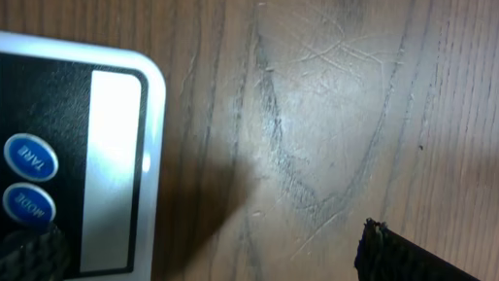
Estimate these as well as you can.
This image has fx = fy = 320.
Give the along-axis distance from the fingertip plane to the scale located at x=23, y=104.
1.1 cm.
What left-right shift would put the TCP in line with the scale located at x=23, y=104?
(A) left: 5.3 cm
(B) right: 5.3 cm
(A) left: 5.3 cm
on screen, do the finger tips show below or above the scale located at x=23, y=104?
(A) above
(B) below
(B) below
